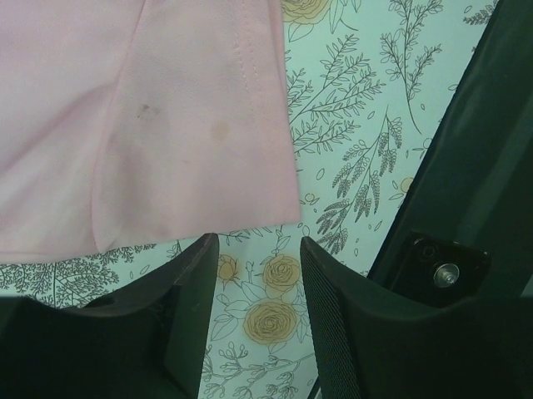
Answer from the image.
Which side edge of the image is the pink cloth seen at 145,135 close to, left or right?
left

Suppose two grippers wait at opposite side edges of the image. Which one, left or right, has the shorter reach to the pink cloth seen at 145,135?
left

